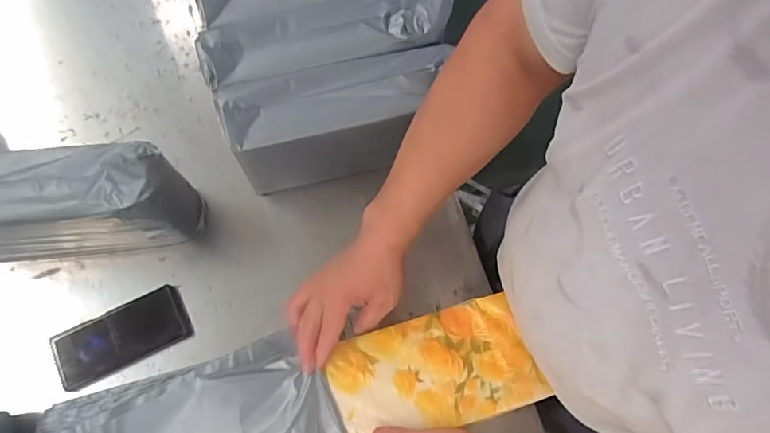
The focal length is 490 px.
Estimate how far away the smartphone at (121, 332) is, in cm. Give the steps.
Edges: (55, 366), (185, 305)
True size across the line of sight ≈ 18.5 cm
Size in the image = √((185 - 55)² + (366 - 305)²) = 144 px
Distance from the camera = focal length × true size / size in the image = 490 × 18.5 / 144 = 63.0 cm
